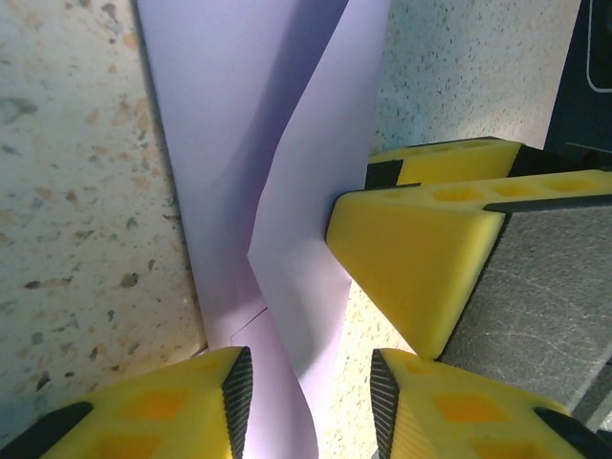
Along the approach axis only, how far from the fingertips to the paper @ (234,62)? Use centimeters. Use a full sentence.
Projected onto the approach axis, the distance from the fingertips to the paper @ (234,62) comes to 2.3 cm.
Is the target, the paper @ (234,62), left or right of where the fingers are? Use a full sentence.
In this image, the paper @ (234,62) sits on the gripper's left.
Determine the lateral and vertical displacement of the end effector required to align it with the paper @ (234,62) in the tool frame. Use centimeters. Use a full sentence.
Aligning the claw with the paper @ (234,62) in the gripper's frame takes 1.8 cm to the left and 6.8 cm up.
